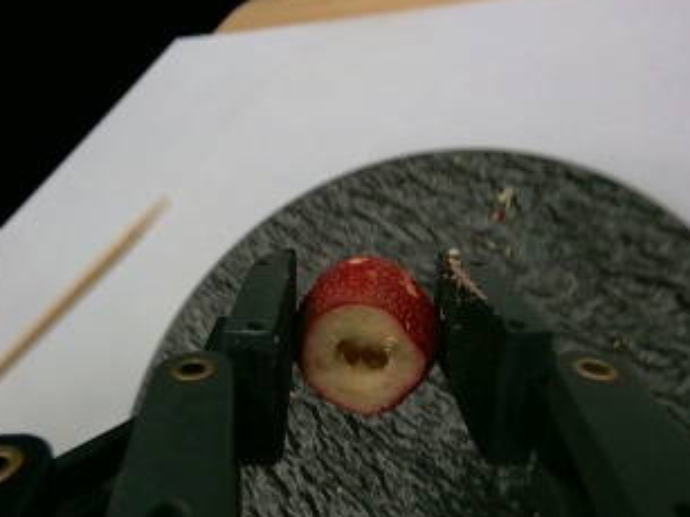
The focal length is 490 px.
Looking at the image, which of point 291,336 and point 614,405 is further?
point 291,336

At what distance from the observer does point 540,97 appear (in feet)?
0.768

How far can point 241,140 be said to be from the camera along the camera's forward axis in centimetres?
33.5

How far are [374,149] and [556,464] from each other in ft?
0.713

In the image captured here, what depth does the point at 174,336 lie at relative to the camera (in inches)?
8.30

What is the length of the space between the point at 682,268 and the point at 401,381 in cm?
9.7

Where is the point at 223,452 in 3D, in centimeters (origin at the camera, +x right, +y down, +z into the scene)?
(-1.4, 2.2, 5.5)

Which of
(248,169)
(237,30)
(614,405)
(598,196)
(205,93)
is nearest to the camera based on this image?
(614,405)

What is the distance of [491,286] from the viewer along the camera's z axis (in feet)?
0.289

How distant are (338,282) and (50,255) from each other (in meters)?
0.341

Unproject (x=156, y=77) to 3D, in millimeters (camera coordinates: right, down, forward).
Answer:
(-188, -180, 480)

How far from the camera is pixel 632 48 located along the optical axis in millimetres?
227

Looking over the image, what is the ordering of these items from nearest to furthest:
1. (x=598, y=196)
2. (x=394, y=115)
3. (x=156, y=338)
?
(x=598, y=196)
(x=156, y=338)
(x=394, y=115)

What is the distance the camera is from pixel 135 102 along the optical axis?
0.465m

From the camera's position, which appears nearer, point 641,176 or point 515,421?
point 515,421

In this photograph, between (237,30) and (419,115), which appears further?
(237,30)

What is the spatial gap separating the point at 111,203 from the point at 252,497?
10.83 inches

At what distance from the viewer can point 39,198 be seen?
43.1cm

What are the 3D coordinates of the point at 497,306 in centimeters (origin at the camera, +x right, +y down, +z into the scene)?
(2.5, 0.8, 8.0)

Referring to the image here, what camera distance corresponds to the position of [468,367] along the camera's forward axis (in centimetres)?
8.7

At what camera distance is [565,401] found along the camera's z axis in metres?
0.065

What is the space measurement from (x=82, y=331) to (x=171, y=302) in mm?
68

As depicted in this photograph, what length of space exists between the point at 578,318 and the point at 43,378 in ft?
0.913
